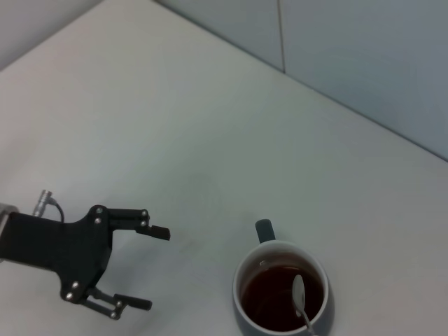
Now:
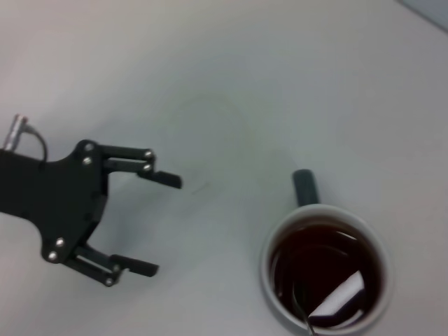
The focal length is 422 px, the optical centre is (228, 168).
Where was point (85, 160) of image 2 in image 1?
[96, 220]
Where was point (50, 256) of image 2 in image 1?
[68, 296]
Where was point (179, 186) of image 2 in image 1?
[168, 238]
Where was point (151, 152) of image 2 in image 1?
[146, 212]
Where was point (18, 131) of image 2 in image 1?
[44, 203]
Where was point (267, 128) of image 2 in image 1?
[238, 195]
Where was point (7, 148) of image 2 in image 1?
[35, 215]
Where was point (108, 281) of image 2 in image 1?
[113, 314]
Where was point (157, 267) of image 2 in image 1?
[151, 302]
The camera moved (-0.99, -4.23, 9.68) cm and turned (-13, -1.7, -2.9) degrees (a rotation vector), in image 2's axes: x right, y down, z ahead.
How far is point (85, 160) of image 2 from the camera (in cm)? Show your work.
In image 1: (96, 220)
Lens distortion: small
Without the rotation = (96, 220) rotated by (13, 1.7, 2.9) degrees = (110, 117)
Shift in y = 117 - 160 = -43 px
Pixels from centre = 117 - 168 = -51 px
Depth = (focal length × move down - pixels from centre × move ahead) / shift = (422 × (-4.23) - (-51) × 9.68) / (-43) = (-1785.06 - (-493.68)) / (-43) = -1291.38 / (-43) = 30.0 cm
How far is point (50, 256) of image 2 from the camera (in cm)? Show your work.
In image 1: (68, 296)
Lens distortion: small
Without the rotation = (68, 296) rotated by (13, 1.7, 2.9) degrees = (84, 188)
Shift in y = 188 - 256 = -68 px
Pixels from centre = 188 - 168 = 20 px
Depth = (focal length × move down - pixels from centre × move ahead) / shift = (422 × (-4.23) - 20 × 9.68) / (-68) = (-1785.06 - 193.6) / (-68) = -1978.66 / (-68) = 29.1 cm
